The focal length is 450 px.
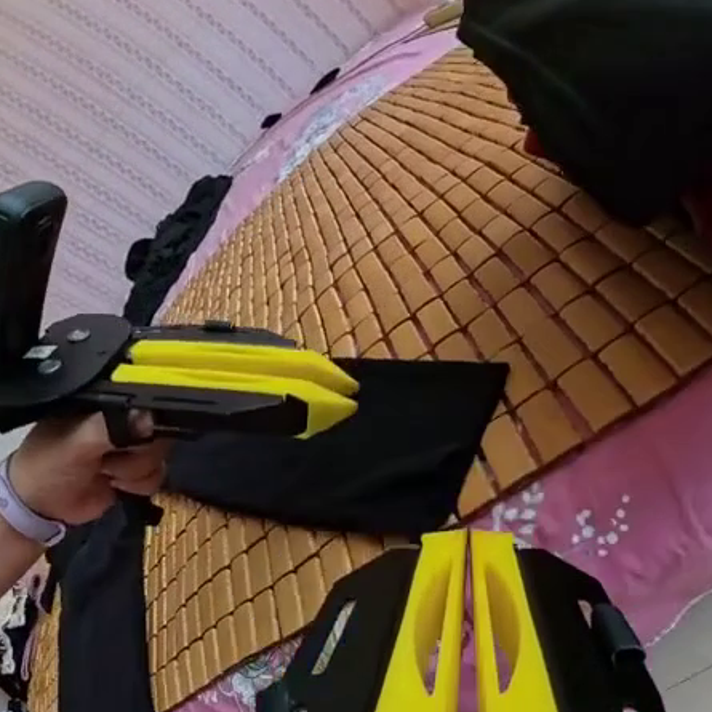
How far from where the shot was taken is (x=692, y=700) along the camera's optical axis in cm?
39.5

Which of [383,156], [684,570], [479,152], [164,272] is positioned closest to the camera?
[684,570]

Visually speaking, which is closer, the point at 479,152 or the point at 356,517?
the point at 356,517

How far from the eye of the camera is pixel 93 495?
0.719ft

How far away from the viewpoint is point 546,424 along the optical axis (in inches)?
8.66

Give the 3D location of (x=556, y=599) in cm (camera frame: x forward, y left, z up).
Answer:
(7.4, -3.9, -4.6)

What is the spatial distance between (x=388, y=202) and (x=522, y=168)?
0.169 metres

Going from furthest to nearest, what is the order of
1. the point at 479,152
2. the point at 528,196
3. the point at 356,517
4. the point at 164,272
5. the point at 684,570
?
the point at 164,272
the point at 479,152
the point at 528,196
the point at 356,517
the point at 684,570

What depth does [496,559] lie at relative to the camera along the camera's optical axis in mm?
90

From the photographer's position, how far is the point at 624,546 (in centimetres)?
18.4

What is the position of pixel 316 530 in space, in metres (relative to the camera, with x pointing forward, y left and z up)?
(0.302, 0.031, -0.118)

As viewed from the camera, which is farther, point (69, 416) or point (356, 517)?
point (356, 517)

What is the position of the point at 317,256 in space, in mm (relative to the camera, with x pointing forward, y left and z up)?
(554, 47, 118)

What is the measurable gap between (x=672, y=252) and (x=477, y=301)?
5.19 inches

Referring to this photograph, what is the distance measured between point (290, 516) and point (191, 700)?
204 mm

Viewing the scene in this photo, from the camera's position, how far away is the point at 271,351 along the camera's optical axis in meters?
0.217

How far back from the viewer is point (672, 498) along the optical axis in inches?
6.92

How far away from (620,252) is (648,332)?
0.069m

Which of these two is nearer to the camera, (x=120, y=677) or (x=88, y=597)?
(x=120, y=677)

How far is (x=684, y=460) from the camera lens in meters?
0.176

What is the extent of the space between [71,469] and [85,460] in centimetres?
1.1

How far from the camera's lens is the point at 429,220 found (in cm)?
42.2

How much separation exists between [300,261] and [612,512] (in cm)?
48.6
